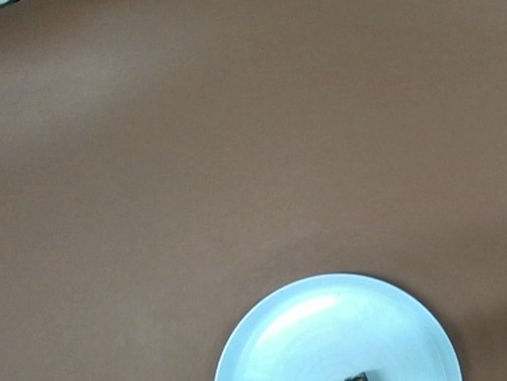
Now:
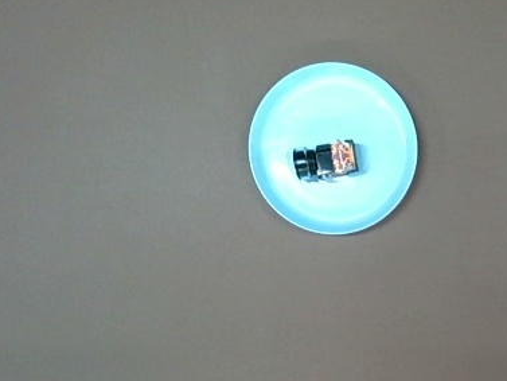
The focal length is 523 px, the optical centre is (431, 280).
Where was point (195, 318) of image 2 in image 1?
out of view
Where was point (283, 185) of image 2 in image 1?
out of view
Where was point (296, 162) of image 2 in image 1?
out of view
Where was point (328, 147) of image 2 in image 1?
out of view
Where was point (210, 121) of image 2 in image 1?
out of view
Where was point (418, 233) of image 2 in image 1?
out of view
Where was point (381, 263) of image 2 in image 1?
out of view
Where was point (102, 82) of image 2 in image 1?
out of view
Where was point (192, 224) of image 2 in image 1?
out of view
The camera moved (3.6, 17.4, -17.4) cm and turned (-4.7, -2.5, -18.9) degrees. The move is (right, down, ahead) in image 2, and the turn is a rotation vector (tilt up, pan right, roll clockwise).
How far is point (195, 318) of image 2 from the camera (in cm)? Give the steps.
In image 1: out of view, so can't triangulate
Estimated depth: about 60.9 cm
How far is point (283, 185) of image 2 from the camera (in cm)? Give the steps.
In image 1: out of view, so can't triangulate
Estimated depth: about 58.5 cm
